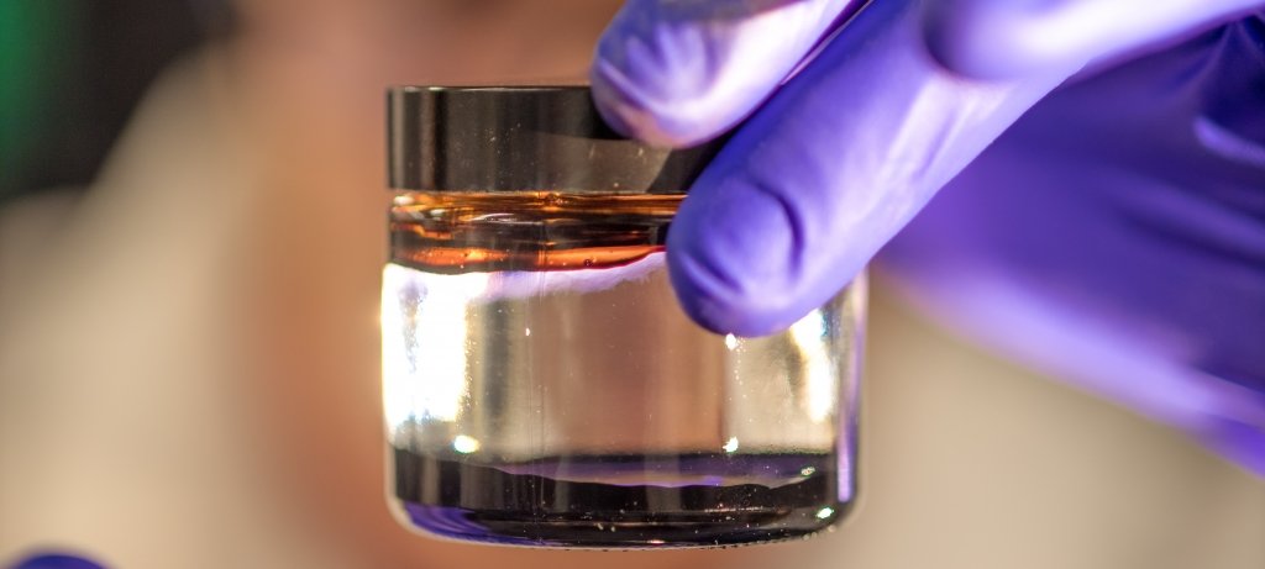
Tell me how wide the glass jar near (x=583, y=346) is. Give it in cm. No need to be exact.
5 cm.
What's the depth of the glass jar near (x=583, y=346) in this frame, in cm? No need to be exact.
21 cm.
